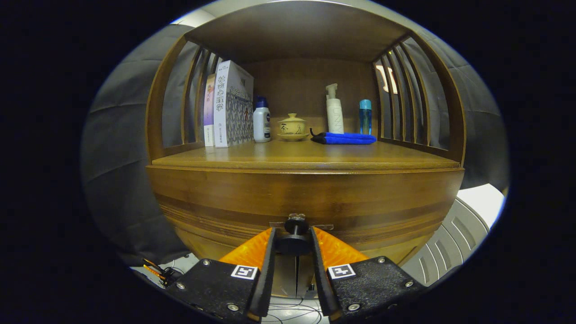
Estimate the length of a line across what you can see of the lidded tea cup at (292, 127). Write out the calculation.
Physical size ≈ 6.5 cm
Edge pixels: (279, 127), (305, 127)
Size in the image = 305 - 279 = 26 px
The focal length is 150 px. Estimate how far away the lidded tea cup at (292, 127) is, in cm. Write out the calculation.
Distance from the camera = focal length × physical size / size in the image = 150 × 6.5 / 26 = 37.5 cm
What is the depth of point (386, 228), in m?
0.15
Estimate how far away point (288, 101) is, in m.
0.45
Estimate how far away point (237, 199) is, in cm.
16.7
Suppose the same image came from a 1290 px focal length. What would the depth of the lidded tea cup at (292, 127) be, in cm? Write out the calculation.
Distance from the camera = focal length × physical size / size in the image = 1290 × 6.5 / 26 = 322.5 cm
